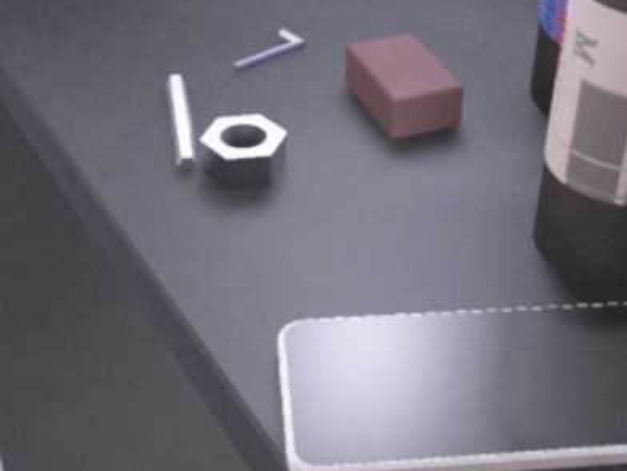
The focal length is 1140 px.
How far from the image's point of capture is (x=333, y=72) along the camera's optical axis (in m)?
0.575

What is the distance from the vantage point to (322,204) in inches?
19.09

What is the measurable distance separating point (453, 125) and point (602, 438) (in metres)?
0.205

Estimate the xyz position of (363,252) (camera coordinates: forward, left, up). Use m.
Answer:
(0.459, -0.020, -0.007)

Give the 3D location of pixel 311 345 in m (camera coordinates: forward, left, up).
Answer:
(0.403, 0.001, -0.039)

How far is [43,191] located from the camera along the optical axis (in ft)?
2.973

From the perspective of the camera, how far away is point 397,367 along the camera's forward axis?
1.292 ft

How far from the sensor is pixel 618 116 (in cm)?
39.8

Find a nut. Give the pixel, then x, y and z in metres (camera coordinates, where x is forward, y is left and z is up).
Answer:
(243, 162), at (0.484, 0.029, 0.031)

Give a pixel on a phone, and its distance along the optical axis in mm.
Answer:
(496, 393), 384 mm

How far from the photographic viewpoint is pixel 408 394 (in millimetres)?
383

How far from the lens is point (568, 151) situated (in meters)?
0.420

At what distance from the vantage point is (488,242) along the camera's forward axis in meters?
0.464
